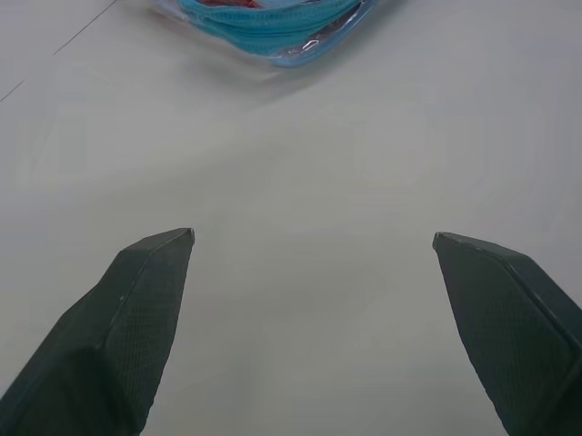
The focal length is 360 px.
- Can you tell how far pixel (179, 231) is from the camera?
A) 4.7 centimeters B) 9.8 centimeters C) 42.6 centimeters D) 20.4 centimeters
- B)
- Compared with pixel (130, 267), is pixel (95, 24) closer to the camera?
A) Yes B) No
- B)
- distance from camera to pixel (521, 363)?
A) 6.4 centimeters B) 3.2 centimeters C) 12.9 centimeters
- A)
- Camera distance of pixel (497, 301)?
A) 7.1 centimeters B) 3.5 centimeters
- A)
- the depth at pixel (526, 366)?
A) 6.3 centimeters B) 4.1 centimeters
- A)
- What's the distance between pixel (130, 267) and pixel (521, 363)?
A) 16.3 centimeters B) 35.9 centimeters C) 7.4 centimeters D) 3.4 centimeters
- C)
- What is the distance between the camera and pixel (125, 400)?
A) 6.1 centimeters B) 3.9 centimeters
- A)
